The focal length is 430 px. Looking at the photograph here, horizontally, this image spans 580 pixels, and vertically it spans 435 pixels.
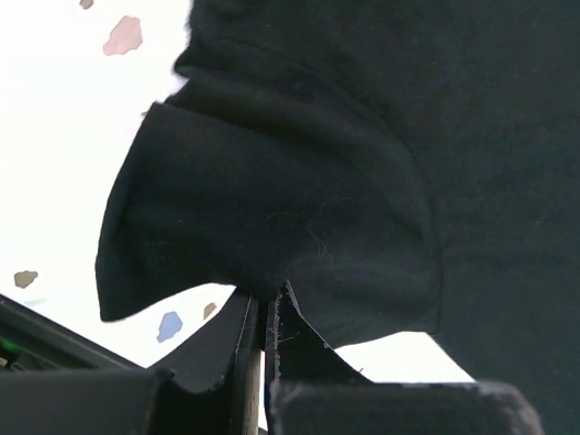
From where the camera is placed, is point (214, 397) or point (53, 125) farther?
point (53, 125)

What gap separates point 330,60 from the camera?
18.8cm

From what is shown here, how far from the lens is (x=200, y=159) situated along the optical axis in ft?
0.577

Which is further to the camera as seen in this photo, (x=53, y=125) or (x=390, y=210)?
(x=390, y=210)

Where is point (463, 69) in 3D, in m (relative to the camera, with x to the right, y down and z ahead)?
(0.082, -0.070, 0.200)

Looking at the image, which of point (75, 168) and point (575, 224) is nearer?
point (75, 168)

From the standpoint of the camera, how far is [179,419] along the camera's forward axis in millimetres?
43

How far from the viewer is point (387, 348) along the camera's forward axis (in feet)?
0.857

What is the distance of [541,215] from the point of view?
0.785 ft

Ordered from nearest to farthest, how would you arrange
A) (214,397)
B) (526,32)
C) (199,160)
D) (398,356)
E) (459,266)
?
(214,397)
(199,160)
(526,32)
(459,266)
(398,356)

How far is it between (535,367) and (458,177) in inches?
6.06

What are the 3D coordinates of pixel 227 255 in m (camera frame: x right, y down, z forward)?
(-0.026, 0.016, 0.180)

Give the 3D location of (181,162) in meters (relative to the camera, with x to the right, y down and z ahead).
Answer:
(-0.044, -0.023, 0.174)

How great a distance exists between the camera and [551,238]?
24.7 cm

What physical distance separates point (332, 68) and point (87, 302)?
0.165 meters

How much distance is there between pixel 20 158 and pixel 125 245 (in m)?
0.062

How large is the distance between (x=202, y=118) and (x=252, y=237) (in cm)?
5.5

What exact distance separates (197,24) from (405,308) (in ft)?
0.565

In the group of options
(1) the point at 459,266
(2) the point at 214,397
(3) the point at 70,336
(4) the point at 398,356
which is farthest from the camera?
(4) the point at 398,356

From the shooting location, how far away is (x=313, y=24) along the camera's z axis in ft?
0.594

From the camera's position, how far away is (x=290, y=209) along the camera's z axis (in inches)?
7.49

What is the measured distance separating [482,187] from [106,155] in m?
0.187

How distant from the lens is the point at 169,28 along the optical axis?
0.173 meters
